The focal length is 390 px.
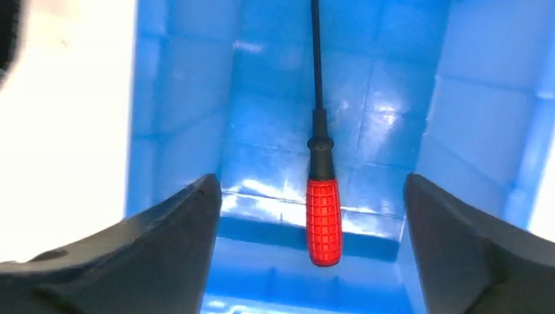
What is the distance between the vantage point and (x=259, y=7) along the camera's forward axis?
232mm

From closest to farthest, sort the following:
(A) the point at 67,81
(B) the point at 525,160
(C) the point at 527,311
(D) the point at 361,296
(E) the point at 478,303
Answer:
(C) the point at 527,311 < (E) the point at 478,303 < (B) the point at 525,160 < (D) the point at 361,296 < (A) the point at 67,81

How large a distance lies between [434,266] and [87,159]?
0.232 metres

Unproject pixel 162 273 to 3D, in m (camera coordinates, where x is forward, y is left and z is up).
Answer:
(0.106, 0.029, -0.030)

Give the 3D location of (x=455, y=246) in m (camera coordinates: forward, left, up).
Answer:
(0.101, -0.048, -0.024)

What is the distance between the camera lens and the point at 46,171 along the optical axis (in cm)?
27.5

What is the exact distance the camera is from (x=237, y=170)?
0.258 m

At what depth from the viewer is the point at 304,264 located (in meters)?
0.251

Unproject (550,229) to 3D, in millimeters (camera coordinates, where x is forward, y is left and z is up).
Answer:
(248, -186, -50)

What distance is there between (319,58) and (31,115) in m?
0.190

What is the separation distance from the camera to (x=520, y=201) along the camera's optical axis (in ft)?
0.463

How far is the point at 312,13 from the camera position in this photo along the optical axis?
0.747ft

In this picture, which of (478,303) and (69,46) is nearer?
(478,303)

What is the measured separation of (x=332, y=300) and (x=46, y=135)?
21.1 centimetres

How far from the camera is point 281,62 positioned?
0.782 ft

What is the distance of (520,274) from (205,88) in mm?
160

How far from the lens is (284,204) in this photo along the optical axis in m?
0.261

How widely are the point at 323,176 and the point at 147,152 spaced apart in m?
0.120

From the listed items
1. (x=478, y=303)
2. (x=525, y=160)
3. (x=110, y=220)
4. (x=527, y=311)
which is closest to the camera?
(x=527, y=311)

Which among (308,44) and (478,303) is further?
(308,44)

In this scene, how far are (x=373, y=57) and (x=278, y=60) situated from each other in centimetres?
5.9

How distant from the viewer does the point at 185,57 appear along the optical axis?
0.536 feet
